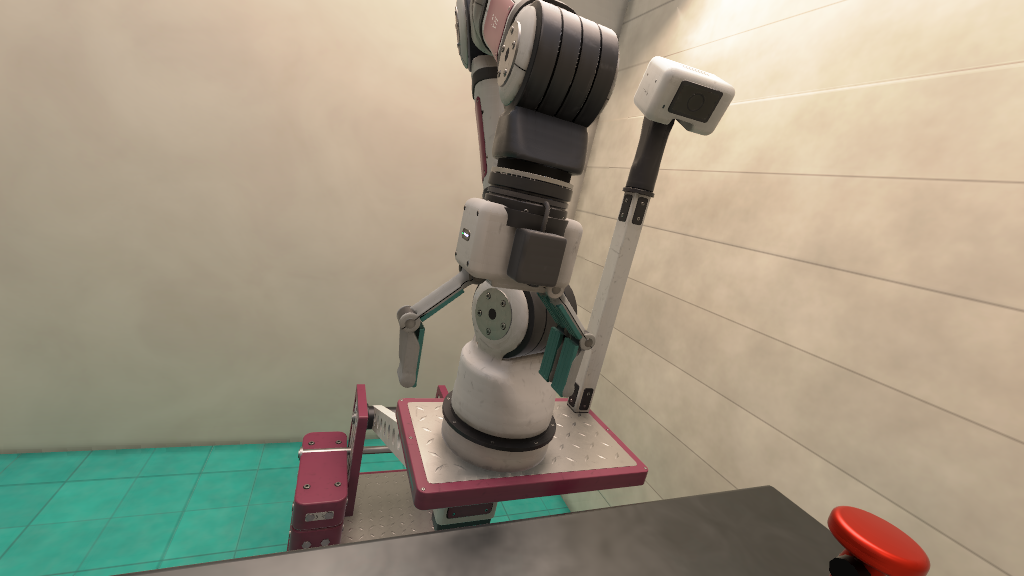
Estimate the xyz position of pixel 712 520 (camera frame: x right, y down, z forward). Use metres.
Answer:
(0.263, 0.305, 0.533)

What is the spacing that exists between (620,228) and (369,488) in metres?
1.12

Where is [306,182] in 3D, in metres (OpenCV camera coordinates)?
(-0.745, -0.382, 1.475)

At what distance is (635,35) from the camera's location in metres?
1.65

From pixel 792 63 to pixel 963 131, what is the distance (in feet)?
1.42

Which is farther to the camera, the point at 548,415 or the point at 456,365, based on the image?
the point at 456,365

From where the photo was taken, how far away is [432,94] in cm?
154.6

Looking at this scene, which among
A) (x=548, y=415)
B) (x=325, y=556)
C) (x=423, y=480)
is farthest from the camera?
(x=548, y=415)

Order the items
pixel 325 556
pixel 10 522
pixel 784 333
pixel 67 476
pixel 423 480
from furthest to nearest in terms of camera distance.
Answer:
pixel 67 476
pixel 10 522
pixel 784 333
pixel 423 480
pixel 325 556

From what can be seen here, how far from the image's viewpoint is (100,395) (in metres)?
1.43

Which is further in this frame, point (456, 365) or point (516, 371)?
point (456, 365)

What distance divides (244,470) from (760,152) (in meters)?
2.03

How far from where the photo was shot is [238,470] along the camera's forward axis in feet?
4.99

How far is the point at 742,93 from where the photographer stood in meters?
1.17

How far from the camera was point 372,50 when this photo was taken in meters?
1.43

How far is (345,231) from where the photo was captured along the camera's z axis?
1570mm

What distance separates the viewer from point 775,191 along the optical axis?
1.05m

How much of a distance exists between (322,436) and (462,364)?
88.9cm

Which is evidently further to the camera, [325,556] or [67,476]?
[67,476]

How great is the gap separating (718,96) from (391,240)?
4.393 ft

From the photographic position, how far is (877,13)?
0.89 m

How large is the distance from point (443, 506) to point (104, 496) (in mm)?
1531

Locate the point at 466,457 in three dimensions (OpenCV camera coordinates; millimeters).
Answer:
(-60, 222, 533)
